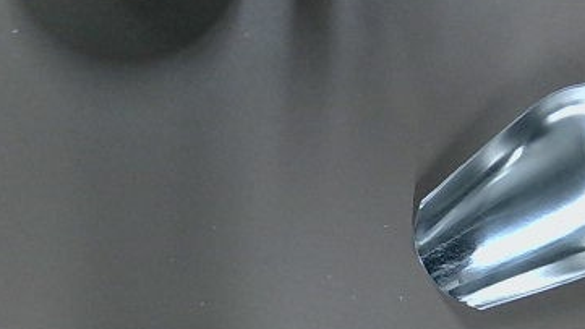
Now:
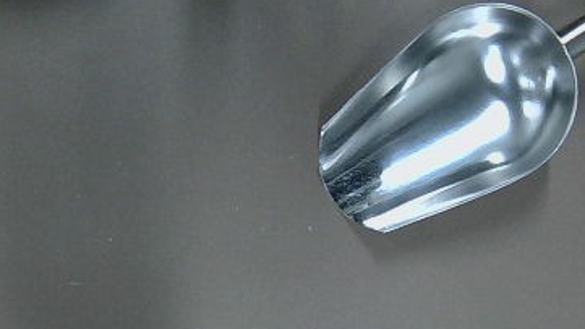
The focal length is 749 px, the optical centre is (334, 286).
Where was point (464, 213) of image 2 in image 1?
[563, 291]
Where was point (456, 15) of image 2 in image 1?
[563, 92]
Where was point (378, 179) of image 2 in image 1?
[475, 253]
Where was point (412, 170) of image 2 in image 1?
[511, 247]
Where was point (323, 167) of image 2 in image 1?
[419, 242]
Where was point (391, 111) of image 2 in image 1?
[492, 186]
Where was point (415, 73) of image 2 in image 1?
[519, 149]
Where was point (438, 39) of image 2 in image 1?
[543, 116]
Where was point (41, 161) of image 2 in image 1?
[137, 223]
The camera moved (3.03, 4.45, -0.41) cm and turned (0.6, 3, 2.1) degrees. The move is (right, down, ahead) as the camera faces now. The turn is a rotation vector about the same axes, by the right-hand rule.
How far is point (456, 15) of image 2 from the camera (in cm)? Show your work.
Same point in image 1: (563, 92)
Lens distortion: small
Corrected for the turn = (563, 92) rotated by (-0.6, -3, -2.1) degrees = (513, 96)
Disparity in y = 96 − 15 = 81 px
Pixels from centre = 96 − 286 = -190 px
Depth = (focal length × move down − pixels from centre × move ahead) ÷ disparity = (749 × 4.45 − (-190) × (-0.41)) ÷ 81 = (3333.05 − 77.9) ÷ 81 = 3255.15 ÷ 81 = 40.2 cm
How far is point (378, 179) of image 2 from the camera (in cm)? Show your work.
Same point in image 1: (475, 253)
Lens distortion: small
Corrected for the turn = (475, 253) rotated by (-0.6, -3, -2.1) degrees = (434, 257)
Disparity in y = 257 − 179 = 78 px
Pixels from centre = 257 − 286 = -29 px
Depth = (focal length × move down − pixels from centre × move ahead) ÷ disparity = (749 × 4.45 − (-29) × (-0.41)) ÷ 78 = (3333.05 − 11.89) ÷ 78 = 3321.16 ÷ 78 = 42.6 cm
